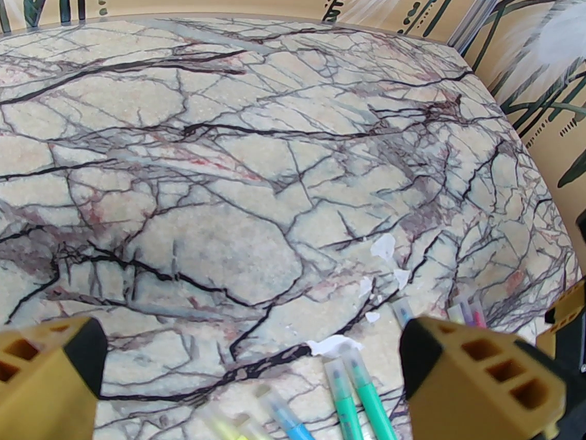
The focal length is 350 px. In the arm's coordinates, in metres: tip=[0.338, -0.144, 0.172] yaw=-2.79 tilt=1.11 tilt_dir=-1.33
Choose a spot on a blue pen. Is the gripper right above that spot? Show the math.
Blue pen: at (274, 403)
Spot straight below the gripper: (190, 362)
Offset right in the image: about 0.063 m
Offset up in the image: about -0.034 m
Image right, in the arm's axes = (cos(yaw), sin(yaw)) = (cos(-2.79), sin(-2.79)) = (-0.939, -0.344)
Image up, in the arm's axes = (-sin(yaw), cos(yaw)) = (0.344, -0.939)
Move = offset right * image right + offset up * image up = 0.063 * (-0.939, -0.344) + (-0.034) * (0.344, -0.939) = (-0.071, 0.010) m
Target = tip + move = (0.338, -0.144) + (-0.071, 0.010) = (0.267, -0.134) m
Distance to move = sqrt((-0.071)^2 + 0.010^2) = 0.072 m
Lined up (within 0.02 m)? 0.072 >= 0.02, so no
